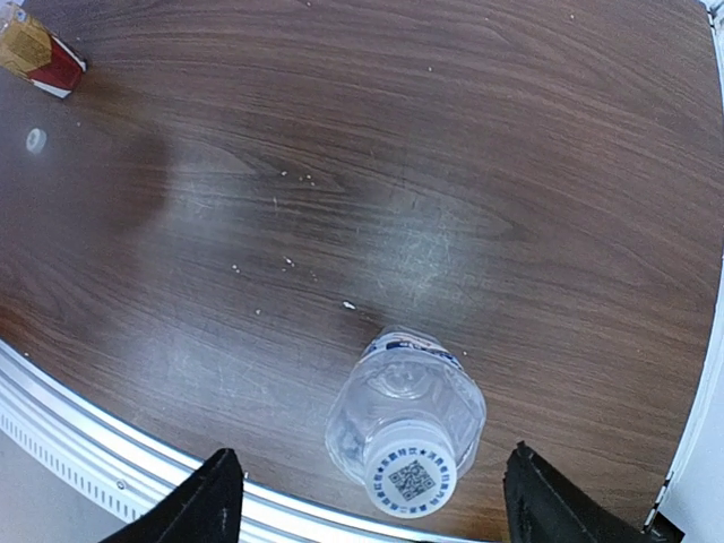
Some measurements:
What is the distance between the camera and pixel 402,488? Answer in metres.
around 0.103m
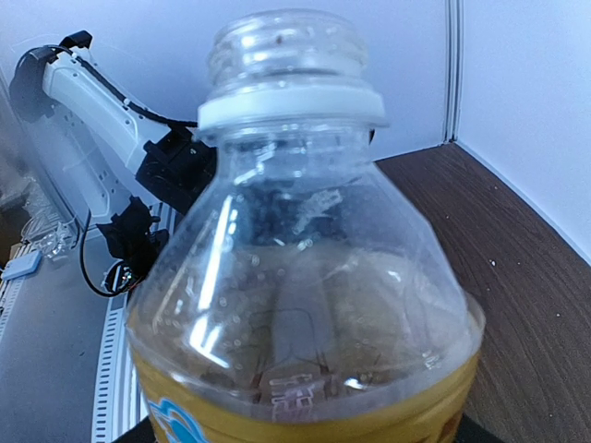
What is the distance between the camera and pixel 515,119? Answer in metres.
around 0.518m
